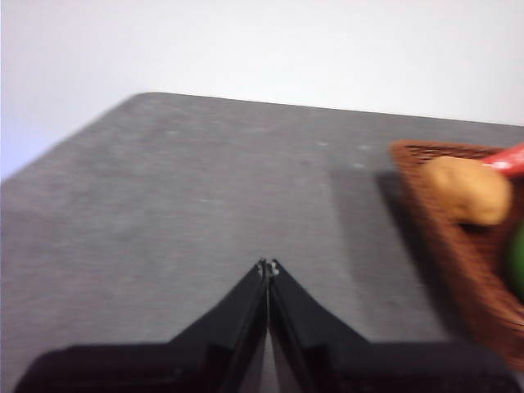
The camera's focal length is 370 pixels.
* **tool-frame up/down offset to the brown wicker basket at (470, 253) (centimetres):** 6 down
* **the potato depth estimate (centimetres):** 35
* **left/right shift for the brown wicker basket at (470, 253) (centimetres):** 14 right
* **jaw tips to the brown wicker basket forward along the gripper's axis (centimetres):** 12
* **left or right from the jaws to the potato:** right
